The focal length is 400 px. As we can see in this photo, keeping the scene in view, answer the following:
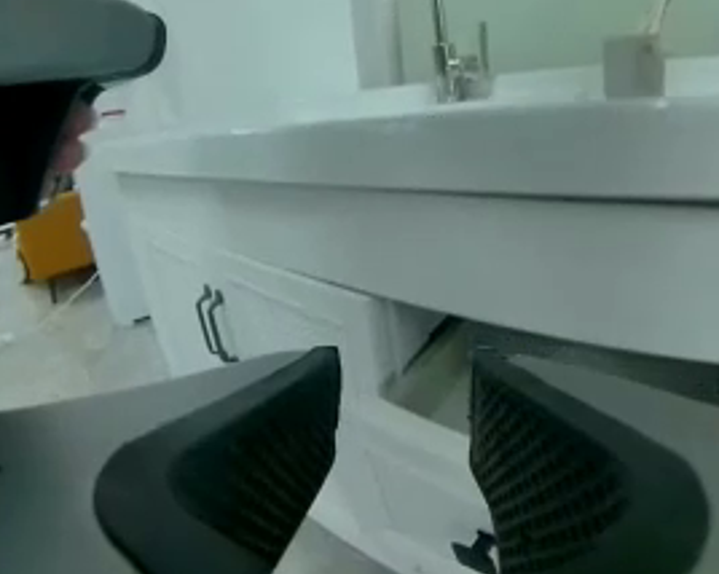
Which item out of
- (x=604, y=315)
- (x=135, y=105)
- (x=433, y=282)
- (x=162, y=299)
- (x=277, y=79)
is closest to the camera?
(x=604, y=315)

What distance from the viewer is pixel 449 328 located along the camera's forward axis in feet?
1.35

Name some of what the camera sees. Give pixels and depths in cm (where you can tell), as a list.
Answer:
- drawer (409, 489)
- sink (618, 154): 15.9 cm

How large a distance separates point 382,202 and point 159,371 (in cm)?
145.0

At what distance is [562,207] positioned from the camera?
0.20 meters

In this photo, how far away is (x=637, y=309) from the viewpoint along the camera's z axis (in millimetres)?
196

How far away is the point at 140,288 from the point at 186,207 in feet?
4.71

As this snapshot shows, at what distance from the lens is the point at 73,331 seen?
5.797 ft

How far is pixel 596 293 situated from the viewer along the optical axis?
8.17 inches

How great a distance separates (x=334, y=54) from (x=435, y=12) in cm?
34.9

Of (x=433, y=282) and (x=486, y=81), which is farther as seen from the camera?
(x=486, y=81)

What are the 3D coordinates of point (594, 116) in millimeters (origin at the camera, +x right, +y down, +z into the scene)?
(111, -74, 157)

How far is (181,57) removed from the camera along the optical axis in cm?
137.0

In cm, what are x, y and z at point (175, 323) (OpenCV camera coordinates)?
(-34.0, 8.0, 76.1)

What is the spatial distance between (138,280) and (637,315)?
190.9 centimetres

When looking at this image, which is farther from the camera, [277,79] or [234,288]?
[277,79]

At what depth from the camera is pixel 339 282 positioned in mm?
360

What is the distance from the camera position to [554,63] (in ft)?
2.24
